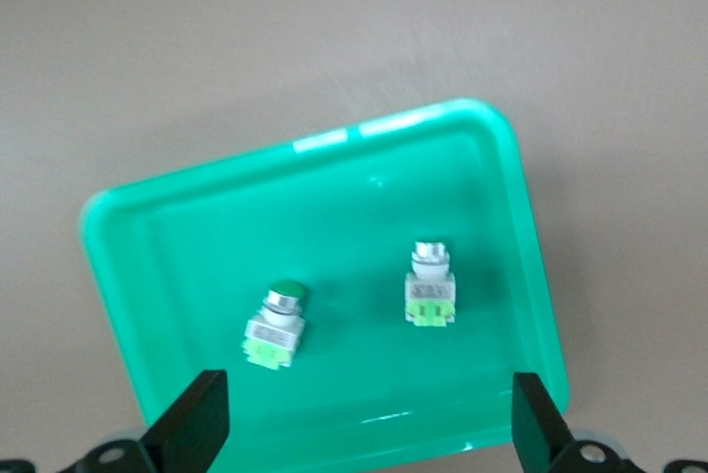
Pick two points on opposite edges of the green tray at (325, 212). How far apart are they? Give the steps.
Physical span: about 32.6 cm
Opposite edges: (125, 359), (540, 256)
Span in the image = sqrt((540 - 125)^2 + (359 - 256)^2) = 428 px
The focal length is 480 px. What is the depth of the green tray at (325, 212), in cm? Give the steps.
Depth = focal length * physical span / span in the image = 480 * 32.6 / 428 = 36.6 cm
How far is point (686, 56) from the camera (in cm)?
34.8
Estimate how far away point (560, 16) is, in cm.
34.6
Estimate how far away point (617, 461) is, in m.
0.103
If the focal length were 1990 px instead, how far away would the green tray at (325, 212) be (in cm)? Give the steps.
Depth = focal length * physical span / span in the image = 1990 * 32.6 / 428 = 151.6 cm
